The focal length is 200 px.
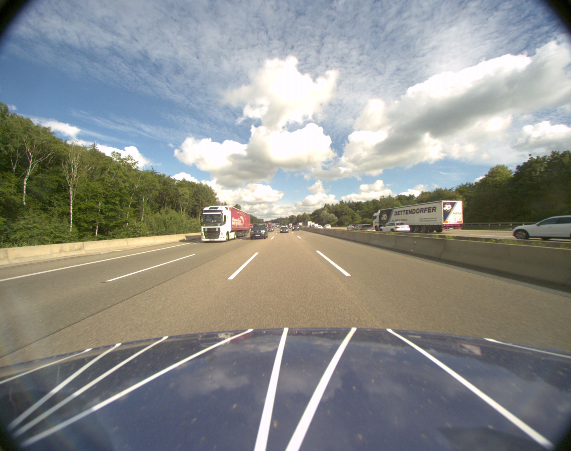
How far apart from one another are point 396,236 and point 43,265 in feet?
65.2

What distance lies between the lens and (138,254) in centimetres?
1375

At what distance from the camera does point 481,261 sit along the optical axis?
20.8 feet

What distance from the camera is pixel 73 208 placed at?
30.1 metres

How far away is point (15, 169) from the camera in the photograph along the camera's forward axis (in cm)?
2794

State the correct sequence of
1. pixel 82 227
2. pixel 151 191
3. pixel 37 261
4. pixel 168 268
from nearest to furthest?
1. pixel 168 268
2. pixel 37 261
3. pixel 82 227
4. pixel 151 191

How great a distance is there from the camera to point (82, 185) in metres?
29.7

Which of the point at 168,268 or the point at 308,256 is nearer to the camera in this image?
the point at 168,268

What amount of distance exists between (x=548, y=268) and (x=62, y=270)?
54.6 feet

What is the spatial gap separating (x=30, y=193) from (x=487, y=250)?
49.4 meters

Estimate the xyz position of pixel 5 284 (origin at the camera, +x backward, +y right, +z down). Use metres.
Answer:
(-6.70, -9.38, 1.88)

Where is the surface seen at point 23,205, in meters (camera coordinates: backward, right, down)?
(-26.36, -34.61, -2.87)

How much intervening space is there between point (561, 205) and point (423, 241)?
110 feet

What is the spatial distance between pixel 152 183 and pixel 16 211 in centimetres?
2057

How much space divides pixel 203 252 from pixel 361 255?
1005cm

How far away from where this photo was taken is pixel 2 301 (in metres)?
5.03

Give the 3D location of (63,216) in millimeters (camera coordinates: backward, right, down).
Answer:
(-30703, -34174, -1718)

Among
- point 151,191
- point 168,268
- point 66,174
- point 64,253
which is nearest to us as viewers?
point 168,268

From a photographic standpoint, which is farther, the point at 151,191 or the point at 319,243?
the point at 151,191

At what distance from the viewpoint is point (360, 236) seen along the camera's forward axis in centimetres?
1679

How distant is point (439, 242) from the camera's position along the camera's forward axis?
26.8ft

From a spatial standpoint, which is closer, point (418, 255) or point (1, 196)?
point (418, 255)

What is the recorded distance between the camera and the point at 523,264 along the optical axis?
5265mm
